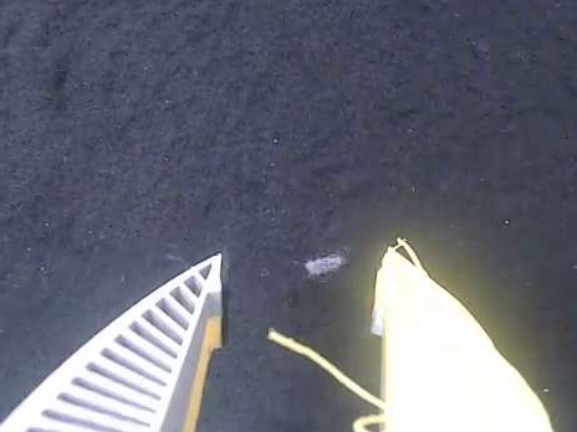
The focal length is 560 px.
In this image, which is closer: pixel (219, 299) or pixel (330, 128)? pixel (219, 299)
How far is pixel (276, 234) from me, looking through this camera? 19.4 centimetres
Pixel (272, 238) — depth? 19.3 centimetres
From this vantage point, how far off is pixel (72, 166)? 19.9 centimetres
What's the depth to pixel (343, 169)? 20.5 centimetres
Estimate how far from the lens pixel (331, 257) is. 19.2 centimetres
